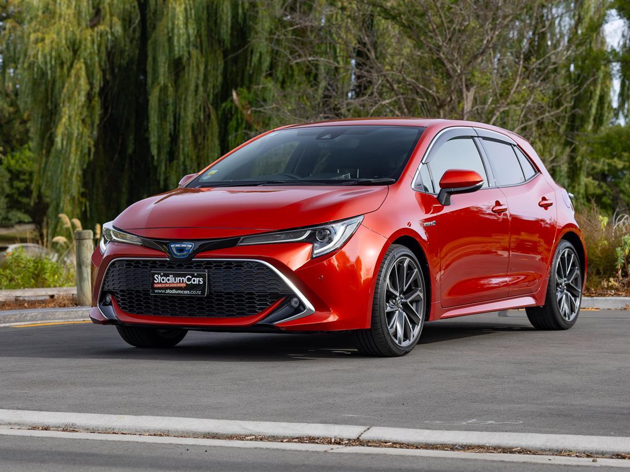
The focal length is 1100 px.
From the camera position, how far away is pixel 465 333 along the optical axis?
10.3 metres

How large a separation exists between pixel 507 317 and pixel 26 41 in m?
15.9

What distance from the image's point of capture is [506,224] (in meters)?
9.35

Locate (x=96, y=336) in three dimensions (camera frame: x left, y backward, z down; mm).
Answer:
(2038, -10268, 936)

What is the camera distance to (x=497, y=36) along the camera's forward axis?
22686 mm

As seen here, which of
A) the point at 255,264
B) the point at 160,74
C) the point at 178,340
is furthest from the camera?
the point at 160,74

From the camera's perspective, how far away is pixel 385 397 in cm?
624

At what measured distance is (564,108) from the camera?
27025mm

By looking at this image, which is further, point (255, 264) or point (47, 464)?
point (255, 264)

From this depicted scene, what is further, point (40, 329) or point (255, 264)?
point (40, 329)

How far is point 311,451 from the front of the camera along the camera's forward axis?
4.88m

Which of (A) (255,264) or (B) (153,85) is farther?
(B) (153,85)

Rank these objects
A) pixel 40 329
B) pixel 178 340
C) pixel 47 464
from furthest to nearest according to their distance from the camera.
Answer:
1. pixel 40 329
2. pixel 178 340
3. pixel 47 464

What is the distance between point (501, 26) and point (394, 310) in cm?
1483

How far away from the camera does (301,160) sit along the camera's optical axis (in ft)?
29.2

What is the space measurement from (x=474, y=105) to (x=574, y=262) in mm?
12073

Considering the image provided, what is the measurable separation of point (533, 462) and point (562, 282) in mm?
5996

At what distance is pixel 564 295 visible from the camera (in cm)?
1051

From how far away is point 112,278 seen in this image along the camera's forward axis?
26.4 feet

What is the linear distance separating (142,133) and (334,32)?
542cm

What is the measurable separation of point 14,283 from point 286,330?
1148cm

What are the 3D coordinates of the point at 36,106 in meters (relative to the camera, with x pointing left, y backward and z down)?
(6.32, -25.01, -2.95)

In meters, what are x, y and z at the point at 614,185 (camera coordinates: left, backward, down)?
(-12.23, -44.77, -2.08)
